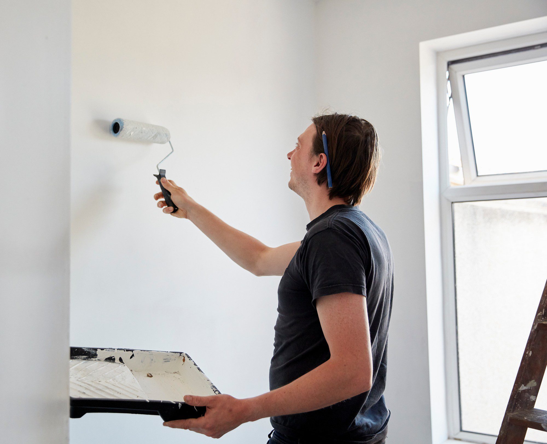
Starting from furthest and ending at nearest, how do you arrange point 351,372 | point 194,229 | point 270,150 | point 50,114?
point 270,150
point 194,229
point 351,372
point 50,114

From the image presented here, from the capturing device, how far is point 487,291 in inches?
85.2

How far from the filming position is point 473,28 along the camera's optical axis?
6.54 feet

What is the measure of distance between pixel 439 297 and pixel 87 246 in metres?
1.65

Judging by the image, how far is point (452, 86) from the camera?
2.29m

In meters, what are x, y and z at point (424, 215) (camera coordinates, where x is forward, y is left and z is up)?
(2.07, -0.70, 0.03)

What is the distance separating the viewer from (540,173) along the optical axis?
2.11 metres

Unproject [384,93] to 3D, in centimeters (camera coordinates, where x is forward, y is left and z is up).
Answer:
(217, -54, 63)

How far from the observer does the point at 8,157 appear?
48 centimetres

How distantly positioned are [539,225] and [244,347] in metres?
1.45

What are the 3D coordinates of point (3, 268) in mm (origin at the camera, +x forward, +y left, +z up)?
(475, 286, -49)

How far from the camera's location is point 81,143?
120 cm

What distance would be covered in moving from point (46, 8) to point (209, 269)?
1.18 m

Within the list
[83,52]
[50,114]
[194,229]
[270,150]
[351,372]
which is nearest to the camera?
[50,114]

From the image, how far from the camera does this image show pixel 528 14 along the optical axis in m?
1.89

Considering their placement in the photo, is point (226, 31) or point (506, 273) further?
point (506, 273)

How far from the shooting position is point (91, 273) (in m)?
1.22

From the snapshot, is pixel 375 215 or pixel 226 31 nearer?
pixel 226 31

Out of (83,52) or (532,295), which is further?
(532,295)

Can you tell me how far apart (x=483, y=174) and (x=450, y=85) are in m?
0.48

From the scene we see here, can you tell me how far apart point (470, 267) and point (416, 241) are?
1.16 feet

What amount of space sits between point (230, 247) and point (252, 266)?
3.8 inches

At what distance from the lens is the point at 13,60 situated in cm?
48
